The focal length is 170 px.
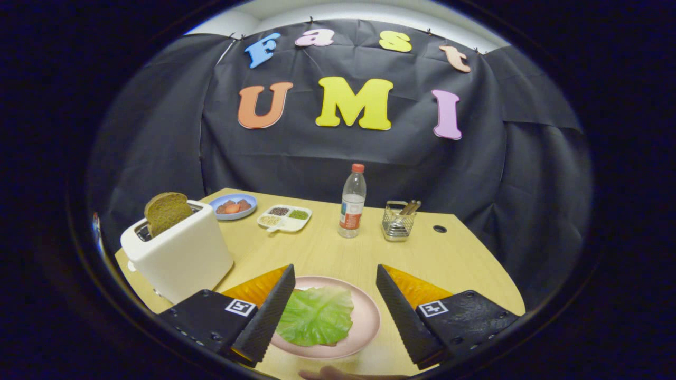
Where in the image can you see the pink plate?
(369, 322)

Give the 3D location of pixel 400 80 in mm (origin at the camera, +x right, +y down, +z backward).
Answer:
(281, -636, -617)

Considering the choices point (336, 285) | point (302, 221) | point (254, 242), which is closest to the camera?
point (336, 285)

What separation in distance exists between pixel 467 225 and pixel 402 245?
0.65 meters

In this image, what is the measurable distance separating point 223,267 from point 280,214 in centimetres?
32.4

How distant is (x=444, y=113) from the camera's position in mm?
638

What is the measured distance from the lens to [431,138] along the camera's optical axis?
2.290ft

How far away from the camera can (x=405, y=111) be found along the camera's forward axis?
26.49 inches

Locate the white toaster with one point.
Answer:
[179,253]

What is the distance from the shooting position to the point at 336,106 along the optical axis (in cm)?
69.6

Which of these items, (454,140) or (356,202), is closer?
(356,202)

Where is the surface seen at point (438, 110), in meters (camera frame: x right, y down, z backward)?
(0.470, -0.466, -0.640)

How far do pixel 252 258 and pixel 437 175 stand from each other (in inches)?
33.68

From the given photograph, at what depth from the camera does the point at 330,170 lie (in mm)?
782

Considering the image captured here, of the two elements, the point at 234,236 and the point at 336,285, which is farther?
the point at 234,236

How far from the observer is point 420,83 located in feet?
1.99

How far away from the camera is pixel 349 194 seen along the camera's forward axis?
426mm

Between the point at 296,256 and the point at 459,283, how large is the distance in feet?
1.33

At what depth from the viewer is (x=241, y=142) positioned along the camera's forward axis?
0.76 m
